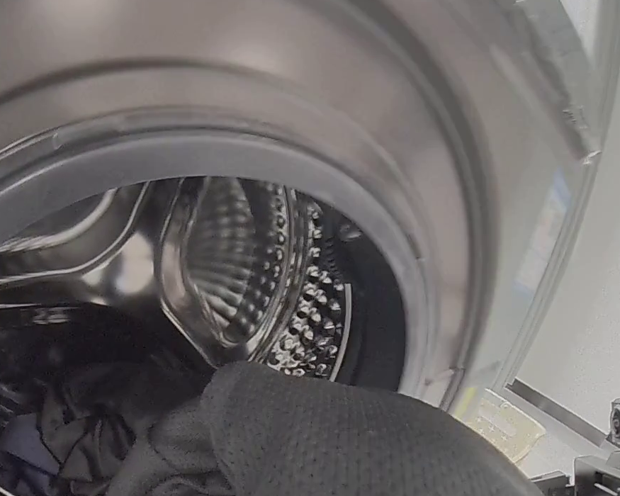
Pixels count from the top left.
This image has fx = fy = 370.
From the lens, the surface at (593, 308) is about 188.9 centimeters away.
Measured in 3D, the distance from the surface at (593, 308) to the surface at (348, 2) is 246.2 centimeters.
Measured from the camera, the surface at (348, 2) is 13.3 centimeters away.
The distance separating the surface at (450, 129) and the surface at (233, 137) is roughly 12.0 centimeters.
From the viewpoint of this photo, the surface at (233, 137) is 12.1 centimeters away.
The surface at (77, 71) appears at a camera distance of 9.3 centimeters.
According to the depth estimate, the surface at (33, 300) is 32.4 centimeters from the camera.
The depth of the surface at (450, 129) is 18.6 centimeters.
